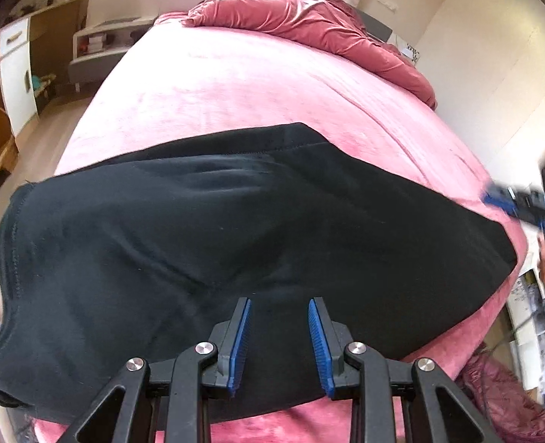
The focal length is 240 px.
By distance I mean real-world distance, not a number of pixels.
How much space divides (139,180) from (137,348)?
0.126 meters

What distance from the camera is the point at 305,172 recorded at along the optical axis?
0.219 metres

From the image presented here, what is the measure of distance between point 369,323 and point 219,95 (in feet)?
1.082

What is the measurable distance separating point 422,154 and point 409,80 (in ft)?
3.622

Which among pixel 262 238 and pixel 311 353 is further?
pixel 262 238

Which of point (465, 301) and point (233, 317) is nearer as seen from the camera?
point (233, 317)

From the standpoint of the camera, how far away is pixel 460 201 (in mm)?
371

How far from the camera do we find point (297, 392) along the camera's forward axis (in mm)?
116

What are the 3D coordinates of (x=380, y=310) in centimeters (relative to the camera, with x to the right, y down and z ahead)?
(8.6, 7.0, 16.3)

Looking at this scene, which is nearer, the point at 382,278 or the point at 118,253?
the point at 118,253

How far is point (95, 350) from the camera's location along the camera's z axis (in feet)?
0.302

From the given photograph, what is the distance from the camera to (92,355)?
0.294 ft

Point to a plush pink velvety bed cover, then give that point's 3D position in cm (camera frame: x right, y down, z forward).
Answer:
(246, 84), at (-4.4, -22.8, 34.2)

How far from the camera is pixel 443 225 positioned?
26.1 centimetres

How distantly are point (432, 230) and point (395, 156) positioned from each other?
15.7 cm

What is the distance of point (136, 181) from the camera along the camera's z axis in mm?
165

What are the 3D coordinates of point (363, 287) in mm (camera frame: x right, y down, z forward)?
(72, 51, 171)

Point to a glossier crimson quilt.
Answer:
(315,24)

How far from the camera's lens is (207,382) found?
0.060m
